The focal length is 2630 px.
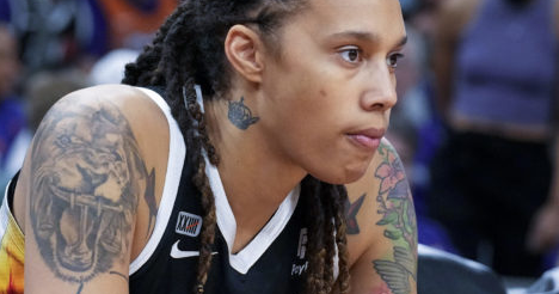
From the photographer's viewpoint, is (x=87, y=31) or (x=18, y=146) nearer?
(x=18, y=146)

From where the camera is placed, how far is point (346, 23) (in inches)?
164

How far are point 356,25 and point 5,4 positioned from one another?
10.2 meters

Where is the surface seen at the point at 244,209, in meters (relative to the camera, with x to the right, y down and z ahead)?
(-0.06, 0.11, 4.44)

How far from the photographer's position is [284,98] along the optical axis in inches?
167

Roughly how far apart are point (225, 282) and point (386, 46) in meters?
0.48

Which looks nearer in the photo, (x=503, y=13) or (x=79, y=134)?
(x=79, y=134)

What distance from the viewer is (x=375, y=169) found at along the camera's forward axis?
15.8 feet

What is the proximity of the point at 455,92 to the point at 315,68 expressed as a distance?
812 cm

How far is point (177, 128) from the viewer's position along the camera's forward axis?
4.33 meters

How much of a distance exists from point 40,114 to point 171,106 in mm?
5660

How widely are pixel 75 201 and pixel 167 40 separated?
620 mm

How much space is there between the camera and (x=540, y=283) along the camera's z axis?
6.69 m

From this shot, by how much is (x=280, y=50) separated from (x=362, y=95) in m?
0.16

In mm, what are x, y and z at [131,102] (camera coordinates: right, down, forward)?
(-238, -72, 4252)

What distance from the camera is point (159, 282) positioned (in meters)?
4.25

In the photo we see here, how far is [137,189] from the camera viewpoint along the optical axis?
4.14 meters

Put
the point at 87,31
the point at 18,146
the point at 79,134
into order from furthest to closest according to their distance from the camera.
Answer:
the point at 87,31
the point at 18,146
the point at 79,134

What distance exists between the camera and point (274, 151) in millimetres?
4383

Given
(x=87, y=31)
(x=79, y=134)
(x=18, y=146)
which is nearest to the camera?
(x=79, y=134)

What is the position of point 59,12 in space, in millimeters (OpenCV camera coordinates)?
(-1209, -737, 14436)

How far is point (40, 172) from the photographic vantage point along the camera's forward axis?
13.3 feet
